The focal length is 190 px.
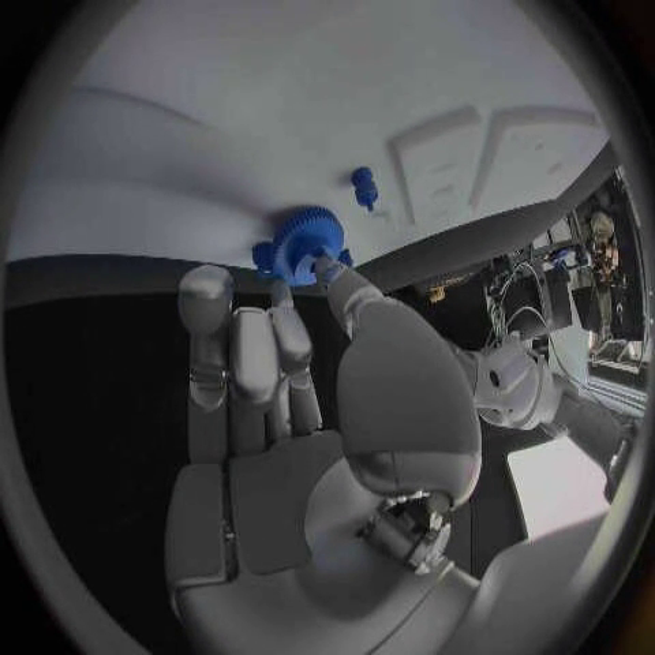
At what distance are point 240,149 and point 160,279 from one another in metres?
0.159

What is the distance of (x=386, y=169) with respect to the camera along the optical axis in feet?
0.314

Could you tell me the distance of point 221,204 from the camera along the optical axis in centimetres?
9.2

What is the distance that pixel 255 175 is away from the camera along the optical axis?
8.2 cm

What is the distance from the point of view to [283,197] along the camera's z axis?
104mm

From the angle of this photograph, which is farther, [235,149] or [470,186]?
[470,186]

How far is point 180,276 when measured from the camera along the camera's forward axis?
0.522 ft

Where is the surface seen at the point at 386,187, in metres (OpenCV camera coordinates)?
(0.046, -0.080, 0.112)

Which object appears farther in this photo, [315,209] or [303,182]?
[315,209]

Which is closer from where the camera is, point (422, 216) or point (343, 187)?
point (343, 187)

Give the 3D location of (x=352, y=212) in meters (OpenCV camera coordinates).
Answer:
(0.024, -0.075, 0.137)

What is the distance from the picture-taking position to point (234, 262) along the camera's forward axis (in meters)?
0.164

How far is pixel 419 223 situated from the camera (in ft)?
0.530

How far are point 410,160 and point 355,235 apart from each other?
0.096 meters

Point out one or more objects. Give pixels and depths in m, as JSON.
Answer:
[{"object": "blue gear", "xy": [298, 244], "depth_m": 0.131}]

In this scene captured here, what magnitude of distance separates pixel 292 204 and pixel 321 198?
0.78 inches

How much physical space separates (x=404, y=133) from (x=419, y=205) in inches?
2.77

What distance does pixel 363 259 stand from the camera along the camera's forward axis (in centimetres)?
25.0
